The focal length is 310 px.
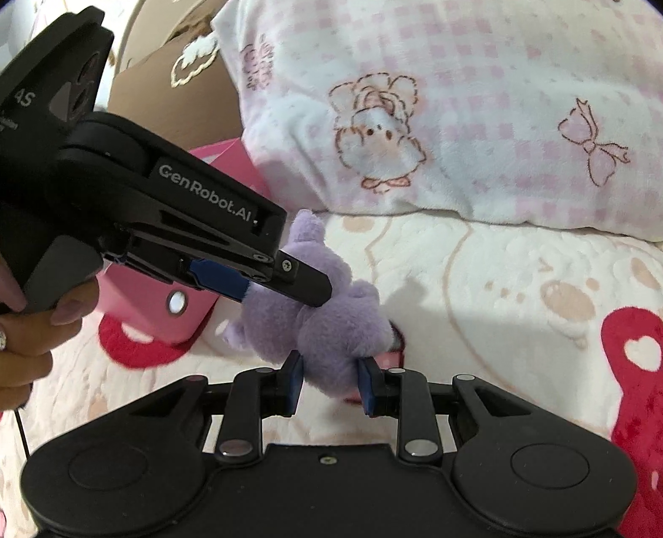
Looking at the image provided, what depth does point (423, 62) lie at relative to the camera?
250mm

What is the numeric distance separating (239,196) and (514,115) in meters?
0.253

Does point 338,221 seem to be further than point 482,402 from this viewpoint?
Yes

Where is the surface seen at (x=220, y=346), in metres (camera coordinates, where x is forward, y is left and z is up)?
(0.263, 0.099, -0.069)

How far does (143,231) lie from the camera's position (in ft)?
0.337

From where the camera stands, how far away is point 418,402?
0.250 feet

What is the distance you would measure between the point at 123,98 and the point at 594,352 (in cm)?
96.1

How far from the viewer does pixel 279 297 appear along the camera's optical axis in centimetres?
16.4

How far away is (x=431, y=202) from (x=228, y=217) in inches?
9.18

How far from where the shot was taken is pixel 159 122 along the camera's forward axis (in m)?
0.514

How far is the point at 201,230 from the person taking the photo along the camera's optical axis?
0.095 metres

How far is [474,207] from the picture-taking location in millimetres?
270

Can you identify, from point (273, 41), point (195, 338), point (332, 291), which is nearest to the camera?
point (332, 291)

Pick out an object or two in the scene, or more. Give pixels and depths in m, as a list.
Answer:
- brown cardboard box (175, 96): 0.475 m
- pink box (162, 306): 0.247 m

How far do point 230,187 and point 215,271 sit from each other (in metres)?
0.093

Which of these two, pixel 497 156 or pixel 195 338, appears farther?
pixel 195 338

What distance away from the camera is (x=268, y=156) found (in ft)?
1.116

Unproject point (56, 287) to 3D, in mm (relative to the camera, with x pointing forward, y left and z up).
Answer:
(82, 100, -5)
